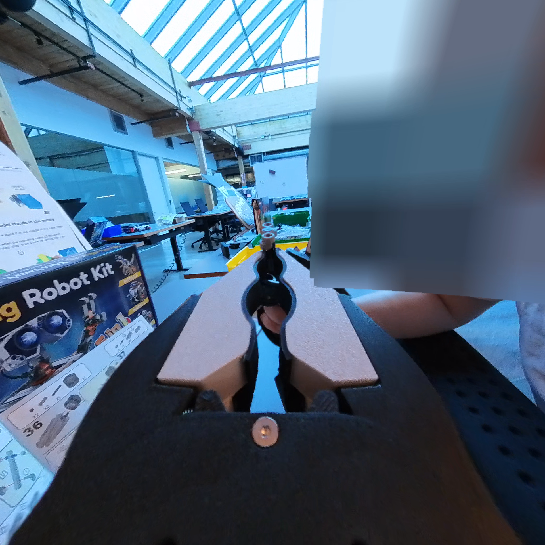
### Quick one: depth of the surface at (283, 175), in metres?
3.862 metres

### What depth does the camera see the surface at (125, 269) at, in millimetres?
342 millimetres

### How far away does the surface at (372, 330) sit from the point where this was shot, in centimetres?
7.9 centimetres

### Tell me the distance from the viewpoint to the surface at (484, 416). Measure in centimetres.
24.6 centimetres

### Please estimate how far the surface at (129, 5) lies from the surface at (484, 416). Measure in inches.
251.9 inches

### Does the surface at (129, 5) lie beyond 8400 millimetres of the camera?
no

